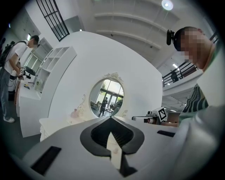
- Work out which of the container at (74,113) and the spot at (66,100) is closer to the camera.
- Going with the container at (74,113).
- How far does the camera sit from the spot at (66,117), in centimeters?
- 56.7 cm, roughly.
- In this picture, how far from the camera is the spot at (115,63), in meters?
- 0.848 m or so.
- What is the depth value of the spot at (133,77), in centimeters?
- The depth is 78.8 cm.
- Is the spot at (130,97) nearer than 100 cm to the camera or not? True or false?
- True
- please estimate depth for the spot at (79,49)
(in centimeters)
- It's roughly 97.4 cm from the lens.
